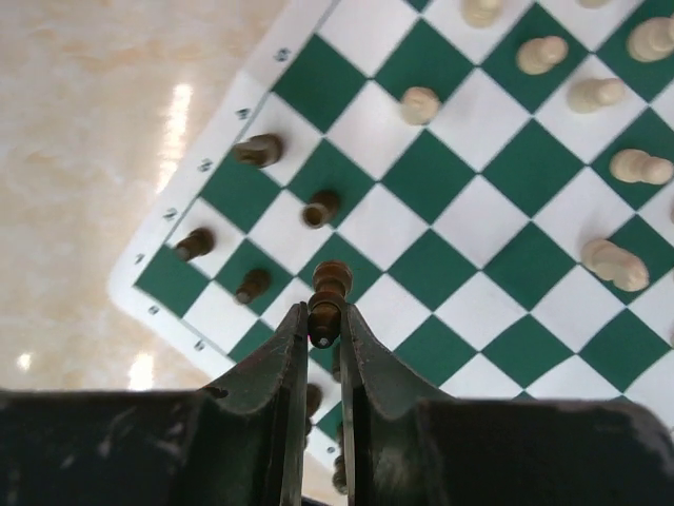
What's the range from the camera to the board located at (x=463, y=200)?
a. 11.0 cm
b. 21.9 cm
b. 21.9 cm
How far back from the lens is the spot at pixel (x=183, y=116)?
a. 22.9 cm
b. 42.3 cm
a. 22.9 cm
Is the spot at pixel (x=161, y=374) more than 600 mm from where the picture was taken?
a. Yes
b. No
b. No
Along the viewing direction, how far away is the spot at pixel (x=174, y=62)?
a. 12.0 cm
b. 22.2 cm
b. 22.2 cm
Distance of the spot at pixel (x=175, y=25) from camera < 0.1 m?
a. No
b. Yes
a. No
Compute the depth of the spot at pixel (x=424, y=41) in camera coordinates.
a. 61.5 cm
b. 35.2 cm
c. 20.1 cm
c. 20.1 cm
